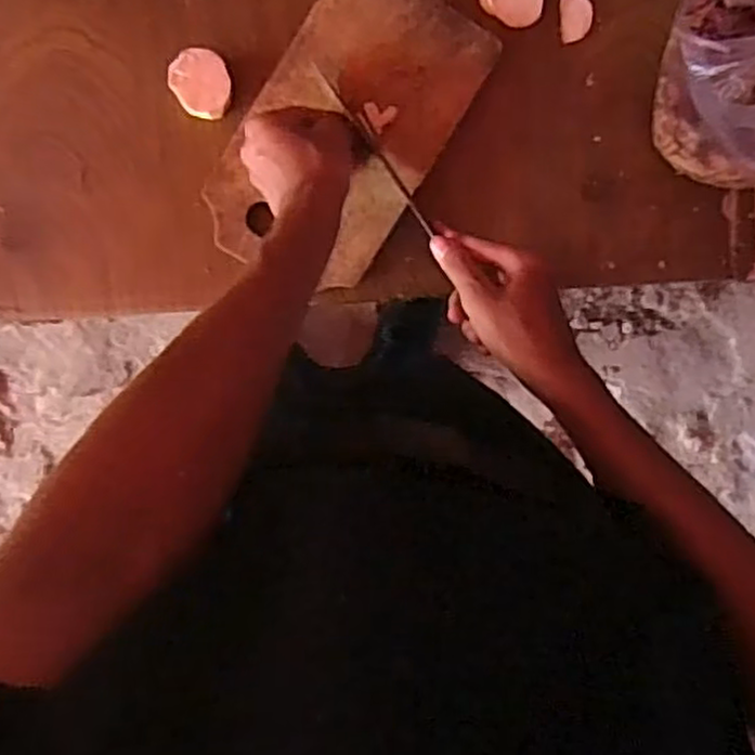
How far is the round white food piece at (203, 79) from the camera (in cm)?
57.3
